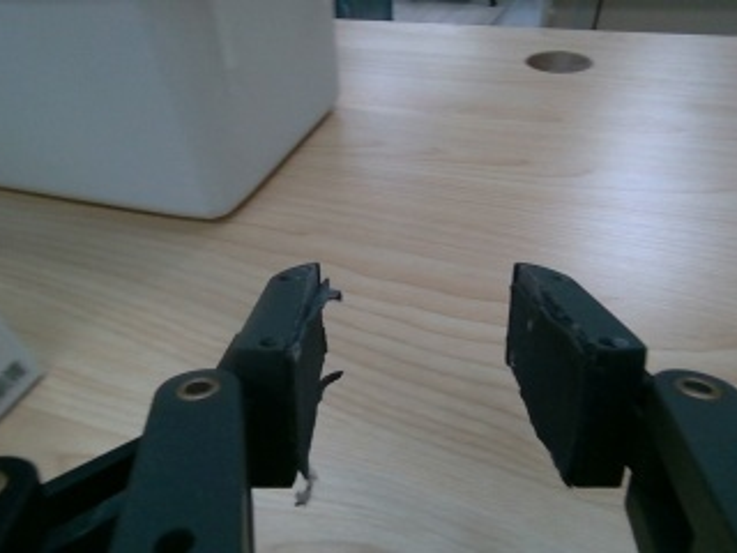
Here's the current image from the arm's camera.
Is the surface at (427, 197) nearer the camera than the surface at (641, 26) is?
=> Yep.
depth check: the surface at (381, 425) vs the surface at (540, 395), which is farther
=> The surface at (381, 425).
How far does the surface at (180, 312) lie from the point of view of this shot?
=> 20.2 cm.
